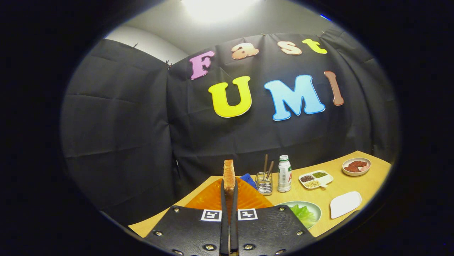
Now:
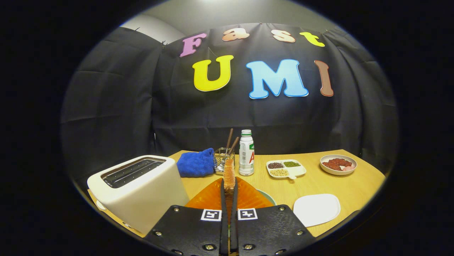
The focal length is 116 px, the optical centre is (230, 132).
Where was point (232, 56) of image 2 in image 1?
[248, 77]
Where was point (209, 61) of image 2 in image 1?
[225, 84]
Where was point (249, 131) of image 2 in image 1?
[286, 157]
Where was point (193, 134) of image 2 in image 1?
[222, 160]
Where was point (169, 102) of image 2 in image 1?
[190, 130]
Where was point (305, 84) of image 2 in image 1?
[321, 99]
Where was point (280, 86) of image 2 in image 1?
[300, 105]
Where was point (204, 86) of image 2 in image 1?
[226, 112]
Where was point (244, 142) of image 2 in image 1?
[284, 166]
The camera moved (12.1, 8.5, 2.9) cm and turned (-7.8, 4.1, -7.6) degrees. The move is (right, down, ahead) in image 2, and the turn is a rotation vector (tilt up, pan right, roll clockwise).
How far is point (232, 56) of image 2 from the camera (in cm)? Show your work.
In image 1: (248, 77)
Lens distortion: too large to triangulate
Estimated depth ≈ 64.4 cm
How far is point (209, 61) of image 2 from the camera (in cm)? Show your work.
In image 1: (225, 84)
Lens distortion: too large to triangulate
Estimated depth ≈ 68.7 cm
